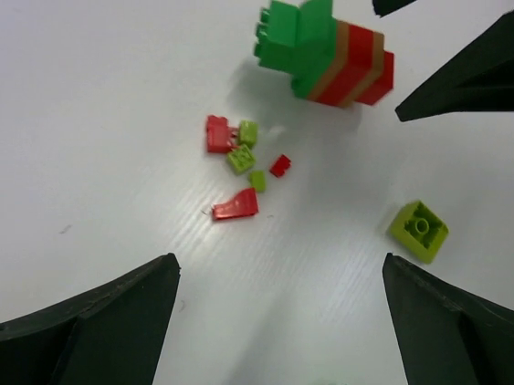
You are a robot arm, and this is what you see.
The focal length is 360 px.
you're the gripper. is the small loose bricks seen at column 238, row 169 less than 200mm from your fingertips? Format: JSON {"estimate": true}
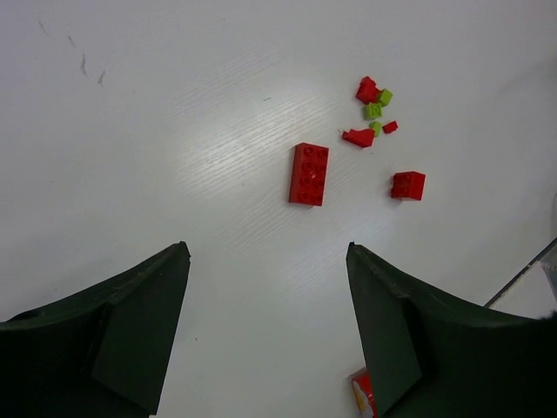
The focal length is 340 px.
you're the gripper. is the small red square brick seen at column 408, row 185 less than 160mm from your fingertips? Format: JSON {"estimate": false}
